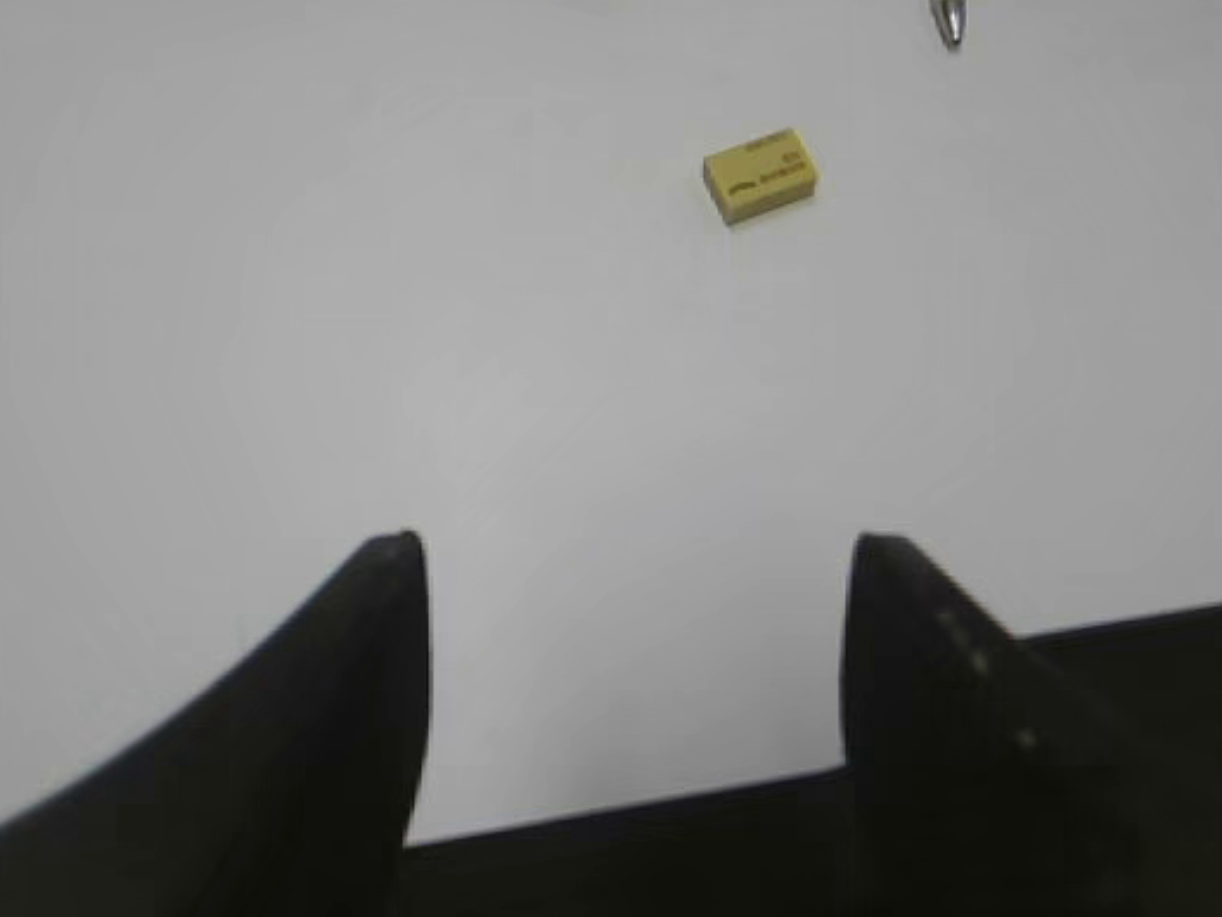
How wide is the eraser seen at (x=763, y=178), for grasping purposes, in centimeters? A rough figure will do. 2 cm
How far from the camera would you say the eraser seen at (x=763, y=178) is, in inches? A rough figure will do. 15 in
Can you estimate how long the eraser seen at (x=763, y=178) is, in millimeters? 35 mm
